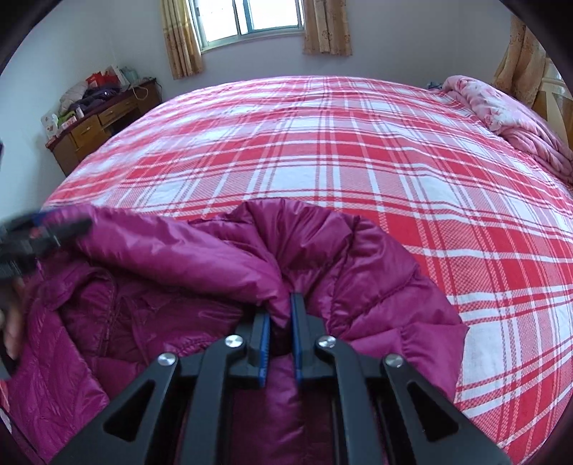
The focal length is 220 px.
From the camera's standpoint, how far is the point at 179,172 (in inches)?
10.76

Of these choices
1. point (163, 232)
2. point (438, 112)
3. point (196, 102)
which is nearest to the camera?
point (163, 232)

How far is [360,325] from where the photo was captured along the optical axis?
103 mm

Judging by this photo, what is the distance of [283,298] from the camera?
0.372ft

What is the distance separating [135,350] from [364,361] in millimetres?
135

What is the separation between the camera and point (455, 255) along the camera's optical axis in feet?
0.47

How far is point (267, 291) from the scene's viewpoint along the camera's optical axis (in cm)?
11.1

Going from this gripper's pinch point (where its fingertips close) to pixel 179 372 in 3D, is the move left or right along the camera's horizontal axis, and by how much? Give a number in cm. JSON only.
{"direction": "left", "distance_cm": 3.7}

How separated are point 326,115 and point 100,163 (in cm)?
59.8

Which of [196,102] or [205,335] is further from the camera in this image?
[196,102]

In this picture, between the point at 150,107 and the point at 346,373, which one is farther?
the point at 150,107

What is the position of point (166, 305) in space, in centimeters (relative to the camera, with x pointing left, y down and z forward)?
(7.7, 4.2, 13.1)

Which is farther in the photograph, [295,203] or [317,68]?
[317,68]

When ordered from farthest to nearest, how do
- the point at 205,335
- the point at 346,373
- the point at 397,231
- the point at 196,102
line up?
the point at 196,102
the point at 397,231
the point at 205,335
the point at 346,373

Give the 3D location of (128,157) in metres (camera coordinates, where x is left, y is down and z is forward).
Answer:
(0.349, -0.199, 0.389)

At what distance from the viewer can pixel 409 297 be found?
106 mm

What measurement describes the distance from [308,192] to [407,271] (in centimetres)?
12.0

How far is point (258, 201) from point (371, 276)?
94mm

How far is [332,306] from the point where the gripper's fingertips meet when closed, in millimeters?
31

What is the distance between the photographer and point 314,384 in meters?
0.07

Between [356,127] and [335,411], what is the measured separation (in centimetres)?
36.6

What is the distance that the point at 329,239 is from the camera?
137mm

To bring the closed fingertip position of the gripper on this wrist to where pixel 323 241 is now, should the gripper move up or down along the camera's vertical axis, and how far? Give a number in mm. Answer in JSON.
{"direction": "up", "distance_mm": 38}

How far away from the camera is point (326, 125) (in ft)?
1.04

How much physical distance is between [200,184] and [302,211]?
149 mm

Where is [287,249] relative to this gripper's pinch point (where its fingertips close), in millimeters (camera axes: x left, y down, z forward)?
(-4, -33, 9)

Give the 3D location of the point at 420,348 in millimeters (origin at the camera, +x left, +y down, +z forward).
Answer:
(-68, 50, 81)
